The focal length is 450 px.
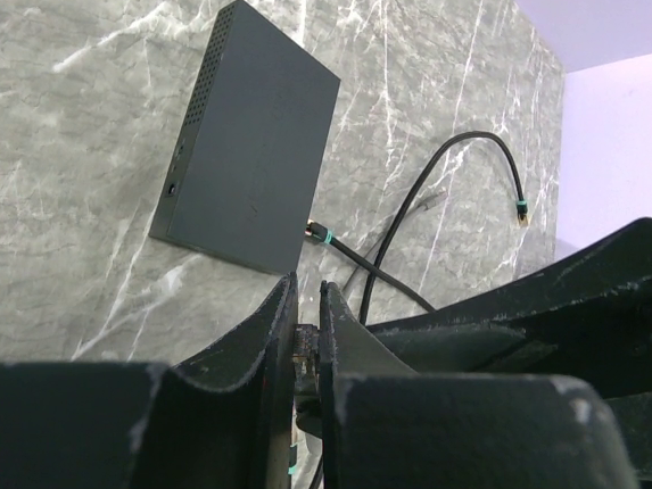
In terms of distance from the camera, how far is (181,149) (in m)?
0.268

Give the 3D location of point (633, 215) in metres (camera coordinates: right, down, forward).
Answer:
(0.520, -0.049, 0.742)

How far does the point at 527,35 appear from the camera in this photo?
2.224ft

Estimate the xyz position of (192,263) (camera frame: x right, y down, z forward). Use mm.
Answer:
(-86, 12, 287)

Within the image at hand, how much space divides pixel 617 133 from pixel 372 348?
0.875 meters

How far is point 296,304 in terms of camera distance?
118 mm

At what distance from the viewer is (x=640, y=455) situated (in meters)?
0.105

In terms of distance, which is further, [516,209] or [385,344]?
[516,209]

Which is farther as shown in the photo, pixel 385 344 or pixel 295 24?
pixel 295 24

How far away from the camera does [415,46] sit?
18.12 inches

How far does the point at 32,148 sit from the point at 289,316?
0.189 m

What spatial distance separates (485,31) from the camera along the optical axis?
573 mm

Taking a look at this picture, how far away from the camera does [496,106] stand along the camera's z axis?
1.981 feet

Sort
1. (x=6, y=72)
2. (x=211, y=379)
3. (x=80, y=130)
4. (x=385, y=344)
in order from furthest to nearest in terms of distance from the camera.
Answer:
1. (x=80, y=130)
2. (x=6, y=72)
3. (x=385, y=344)
4. (x=211, y=379)

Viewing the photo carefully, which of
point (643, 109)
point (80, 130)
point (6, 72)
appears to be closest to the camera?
point (6, 72)

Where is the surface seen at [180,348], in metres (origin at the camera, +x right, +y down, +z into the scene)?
(-0.092, 0.066, 0.283)

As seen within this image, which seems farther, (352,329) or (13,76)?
(13,76)

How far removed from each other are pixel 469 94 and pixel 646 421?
507 millimetres

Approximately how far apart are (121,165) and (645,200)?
80.8 centimetres

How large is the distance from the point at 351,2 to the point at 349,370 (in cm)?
39.0

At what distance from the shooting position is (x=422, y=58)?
0.470m

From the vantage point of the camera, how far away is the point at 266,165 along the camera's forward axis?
296 mm

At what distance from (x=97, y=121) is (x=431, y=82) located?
359 millimetres
